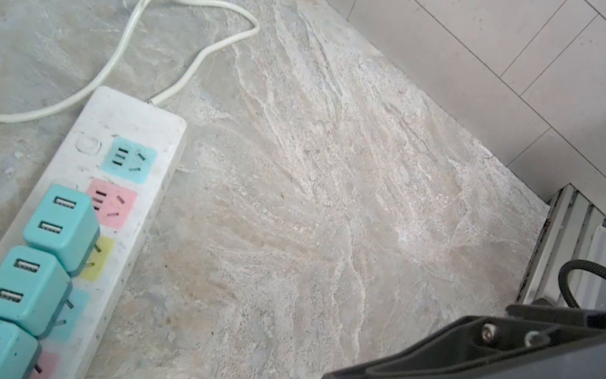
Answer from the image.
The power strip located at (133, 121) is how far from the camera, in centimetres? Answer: 37
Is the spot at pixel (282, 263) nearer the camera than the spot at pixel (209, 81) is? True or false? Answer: True
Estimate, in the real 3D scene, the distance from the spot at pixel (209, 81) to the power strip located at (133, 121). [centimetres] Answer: 11
